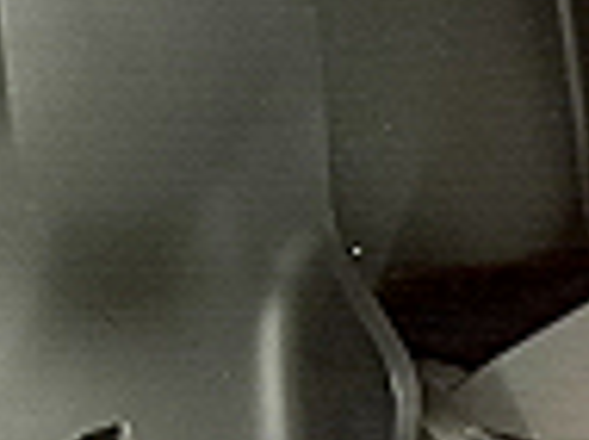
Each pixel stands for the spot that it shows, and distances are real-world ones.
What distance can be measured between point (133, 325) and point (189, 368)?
0.093 ft

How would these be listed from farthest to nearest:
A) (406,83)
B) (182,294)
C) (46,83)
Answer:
(406,83) → (182,294) → (46,83)

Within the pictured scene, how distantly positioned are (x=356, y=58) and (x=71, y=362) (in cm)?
18.9

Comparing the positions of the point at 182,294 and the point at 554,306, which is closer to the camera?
the point at 182,294

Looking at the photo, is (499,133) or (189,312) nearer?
(189,312)

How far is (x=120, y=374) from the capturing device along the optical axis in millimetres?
194

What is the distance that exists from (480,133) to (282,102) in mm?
136

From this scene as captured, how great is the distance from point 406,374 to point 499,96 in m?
0.181

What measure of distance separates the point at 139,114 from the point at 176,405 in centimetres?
11.0

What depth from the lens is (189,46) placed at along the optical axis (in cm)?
20.1

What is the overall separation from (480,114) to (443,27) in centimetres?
4.9

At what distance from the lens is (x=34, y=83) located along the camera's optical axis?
174 mm

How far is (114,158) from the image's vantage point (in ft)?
0.622

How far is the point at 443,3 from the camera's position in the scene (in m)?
0.303

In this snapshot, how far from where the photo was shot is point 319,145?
229 millimetres

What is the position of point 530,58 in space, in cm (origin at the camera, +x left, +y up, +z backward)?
(-12.6, 8.7, -32.9)

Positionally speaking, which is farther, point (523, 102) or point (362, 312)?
point (523, 102)

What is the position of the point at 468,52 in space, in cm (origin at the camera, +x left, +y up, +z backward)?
(-8.8, 8.7, -30.9)

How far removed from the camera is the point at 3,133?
0.559ft

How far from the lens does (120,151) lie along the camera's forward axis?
0.625 feet

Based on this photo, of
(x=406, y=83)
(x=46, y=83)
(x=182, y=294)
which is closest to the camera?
(x=46, y=83)

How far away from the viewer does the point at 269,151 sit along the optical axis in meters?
0.219

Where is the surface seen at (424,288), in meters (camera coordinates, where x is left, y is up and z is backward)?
(-0.065, -0.035, -0.296)
